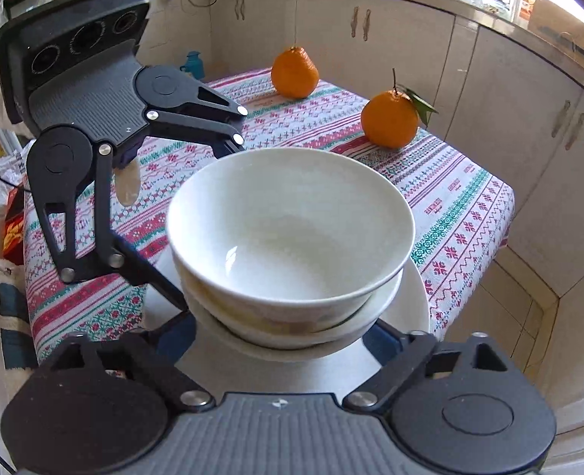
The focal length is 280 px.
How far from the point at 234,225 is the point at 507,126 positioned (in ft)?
3.10

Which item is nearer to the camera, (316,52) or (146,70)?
(146,70)

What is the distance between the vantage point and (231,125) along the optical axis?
18.8 cm

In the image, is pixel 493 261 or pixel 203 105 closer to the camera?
pixel 203 105

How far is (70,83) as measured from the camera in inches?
4.32

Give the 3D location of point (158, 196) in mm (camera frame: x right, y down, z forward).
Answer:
(-139, -44, 274)

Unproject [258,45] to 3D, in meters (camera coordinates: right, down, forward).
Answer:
(-0.172, -1.063, 1.302)

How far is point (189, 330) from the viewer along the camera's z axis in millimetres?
115

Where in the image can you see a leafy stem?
(418,105)

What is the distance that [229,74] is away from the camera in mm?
1583

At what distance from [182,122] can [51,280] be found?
19.8cm

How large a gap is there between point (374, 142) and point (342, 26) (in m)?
0.92

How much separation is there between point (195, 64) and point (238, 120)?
1.66 meters

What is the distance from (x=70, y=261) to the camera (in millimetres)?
107

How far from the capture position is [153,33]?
4.126ft

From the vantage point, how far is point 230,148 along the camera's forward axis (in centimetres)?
18.5

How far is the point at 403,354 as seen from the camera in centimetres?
7.6

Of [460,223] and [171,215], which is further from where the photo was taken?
[460,223]
